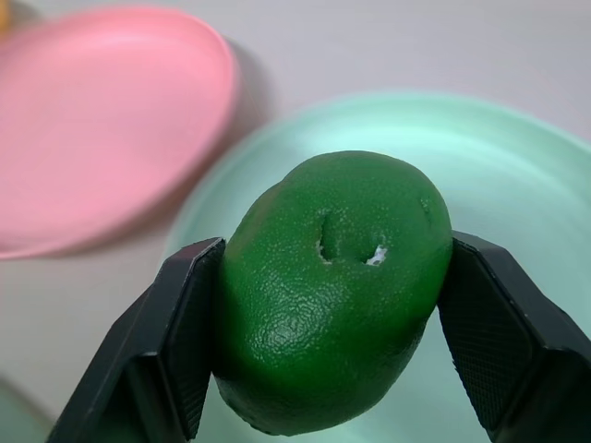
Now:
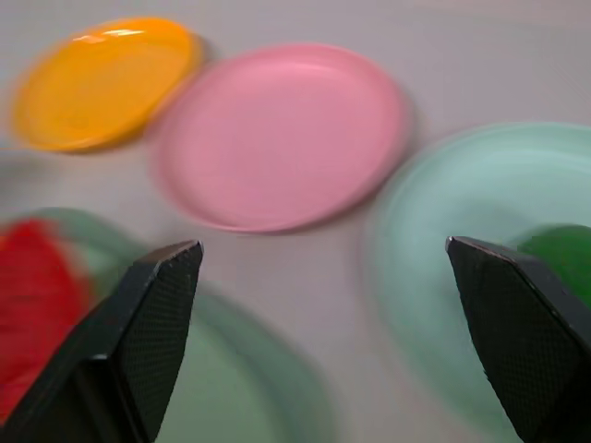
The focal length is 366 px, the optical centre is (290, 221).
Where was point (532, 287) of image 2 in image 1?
on the gripper
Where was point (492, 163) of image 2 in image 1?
[361, 149]
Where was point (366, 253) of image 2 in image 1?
hidden
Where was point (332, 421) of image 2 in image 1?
out of view
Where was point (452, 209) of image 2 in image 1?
hidden
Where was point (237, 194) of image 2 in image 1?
[33, 204]
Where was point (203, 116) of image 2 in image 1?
[13, 103]
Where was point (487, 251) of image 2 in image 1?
on the gripper
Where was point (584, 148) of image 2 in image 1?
[471, 125]
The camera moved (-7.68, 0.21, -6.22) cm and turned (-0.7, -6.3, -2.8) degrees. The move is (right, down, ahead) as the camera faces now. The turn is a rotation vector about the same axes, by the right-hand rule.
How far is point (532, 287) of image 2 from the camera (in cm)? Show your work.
Same point in image 1: it moves with the camera, so can't triangulate
Estimated depth ≈ 6.8 cm
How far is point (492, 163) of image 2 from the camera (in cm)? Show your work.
Same point in image 1: (361, 149)
Lens distortion: small
Without the rotation = (361, 149) rotated by (0.7, 6.3, 2.8) degrees = (408, 147)
Shift in x = 408 - 492 = -84 px
Pixels from centre = 408 - 290 = 118 px
Depth = (focal length · move right - pixels from centre · move ahead) / shift = (366 · (-7.68) - 118 · (-6.22)) / (-84) = (-2810.88 - (-733.96)) / (-84) = -2076.92 / (-84) = 24.7 cm
